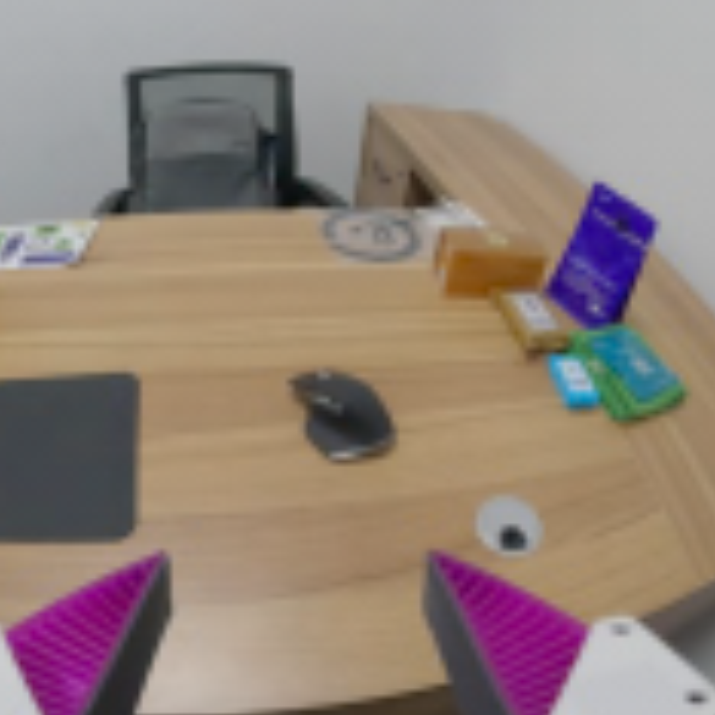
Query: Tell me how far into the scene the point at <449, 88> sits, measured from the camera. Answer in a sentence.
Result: The camera is separated from the point at <449, 88> by 186.0 cm.
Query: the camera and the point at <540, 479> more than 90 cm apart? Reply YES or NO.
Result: NO
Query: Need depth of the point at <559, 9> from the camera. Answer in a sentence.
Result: The depth of the point at <559, 9> is 123.0 cm.
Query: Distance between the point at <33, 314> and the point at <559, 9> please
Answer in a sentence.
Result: Going straight from the point at <33, 314> to the point at <559, 9> covers 154.0 cm.
